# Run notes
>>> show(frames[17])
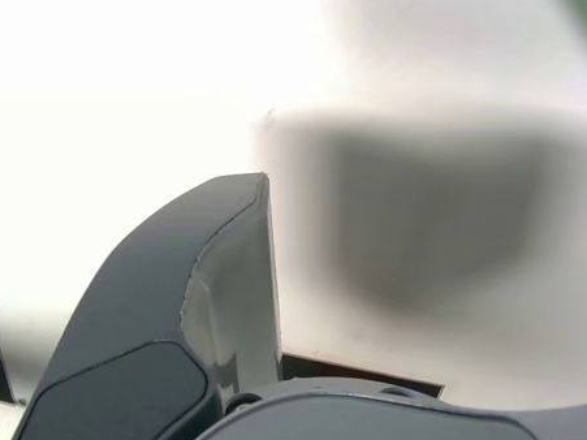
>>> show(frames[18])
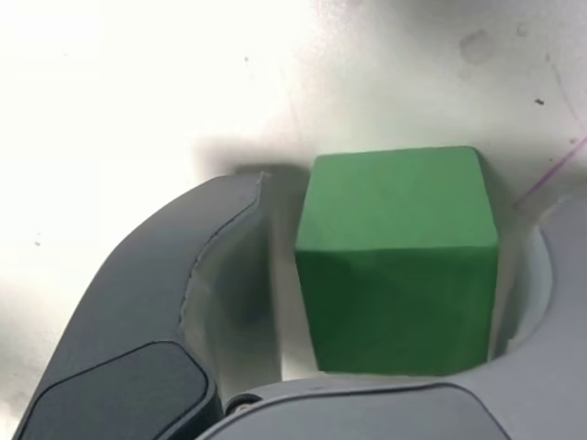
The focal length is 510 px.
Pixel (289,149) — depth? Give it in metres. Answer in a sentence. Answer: That's 0.136 metres.
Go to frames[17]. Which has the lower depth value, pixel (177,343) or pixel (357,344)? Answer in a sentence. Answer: The nearer one is pixel (177,343).
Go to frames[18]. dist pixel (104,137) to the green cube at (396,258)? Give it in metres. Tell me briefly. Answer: Around 0.090 metres.
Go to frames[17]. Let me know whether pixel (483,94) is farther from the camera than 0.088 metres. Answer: Yep
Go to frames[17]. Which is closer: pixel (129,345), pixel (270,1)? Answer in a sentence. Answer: It looks like pixel (129,345) is nearer.
